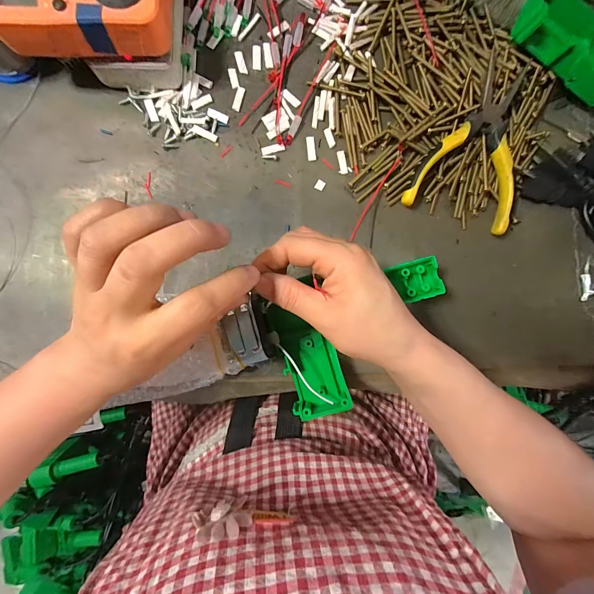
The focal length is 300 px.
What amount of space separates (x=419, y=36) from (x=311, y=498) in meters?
0.417

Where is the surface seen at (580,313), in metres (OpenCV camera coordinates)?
(0.271, 0.016, 0.286)

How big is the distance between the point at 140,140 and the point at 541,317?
41.6cm

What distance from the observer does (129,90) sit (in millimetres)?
276

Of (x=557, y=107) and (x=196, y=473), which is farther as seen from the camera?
(x=557, y=107)

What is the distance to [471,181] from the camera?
11.23 inches

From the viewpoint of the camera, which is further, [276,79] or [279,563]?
[276,79]

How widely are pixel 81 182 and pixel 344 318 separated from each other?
275 mm

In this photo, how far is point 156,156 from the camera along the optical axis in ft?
0.912

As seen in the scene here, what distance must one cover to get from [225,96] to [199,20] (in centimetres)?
7.1

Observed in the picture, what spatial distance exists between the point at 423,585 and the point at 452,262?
24.3 centimetres

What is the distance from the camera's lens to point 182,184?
27.8 cm

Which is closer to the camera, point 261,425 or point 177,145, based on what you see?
point 177,145

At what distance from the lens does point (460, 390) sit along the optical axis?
19.1cm

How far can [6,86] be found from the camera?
10.98 inches

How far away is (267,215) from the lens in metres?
0.282

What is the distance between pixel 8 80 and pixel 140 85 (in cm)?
12.8

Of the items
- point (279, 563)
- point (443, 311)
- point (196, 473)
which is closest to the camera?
point (279, 563)

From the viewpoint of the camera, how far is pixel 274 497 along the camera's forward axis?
0.229m

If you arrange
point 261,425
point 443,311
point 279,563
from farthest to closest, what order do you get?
point 261,425 > point 443,311 > point 279,563

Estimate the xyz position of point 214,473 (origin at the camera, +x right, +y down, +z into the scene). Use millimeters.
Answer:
(-72, 152, 259)

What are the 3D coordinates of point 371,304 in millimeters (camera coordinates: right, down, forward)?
(43, 4, 175)

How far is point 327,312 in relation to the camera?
0.179 metres
